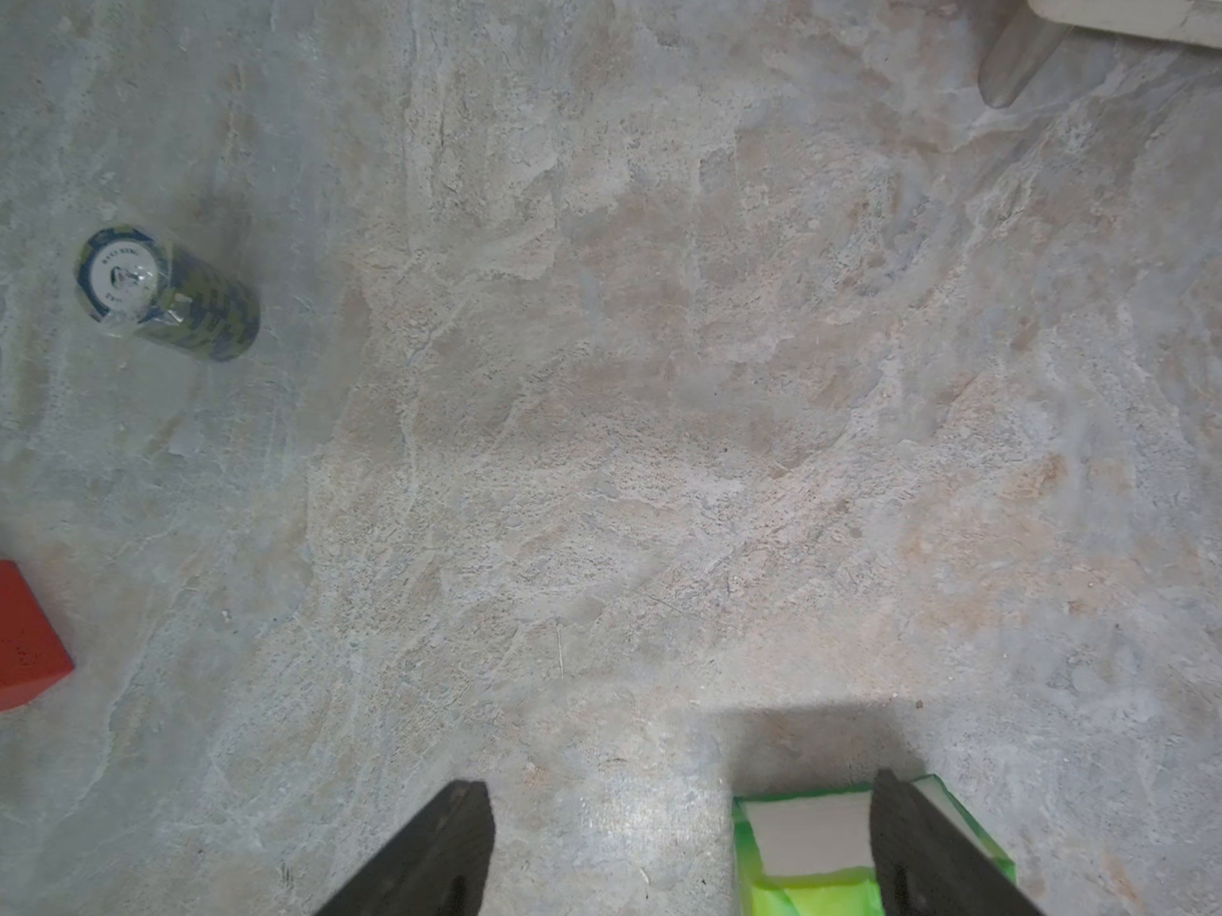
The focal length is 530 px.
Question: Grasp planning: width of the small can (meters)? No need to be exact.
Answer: About 0.04 metres.

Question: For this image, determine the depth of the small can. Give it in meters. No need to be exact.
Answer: About 0.21 metres.

